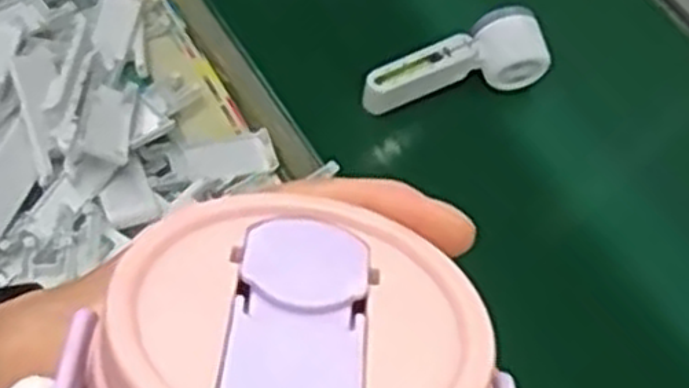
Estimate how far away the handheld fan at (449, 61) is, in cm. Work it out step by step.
Endpoints: (361, 98), (545, 37)
Real size ≈ 16.7 cm
Size in pixels = √((545 - 361)² + (98 - 37)²) = 194 px
Focal length ≈ 950 px
Depth = focal length × real size / size in pixels = 950 × 16.7 / 194 = 81.8 cm
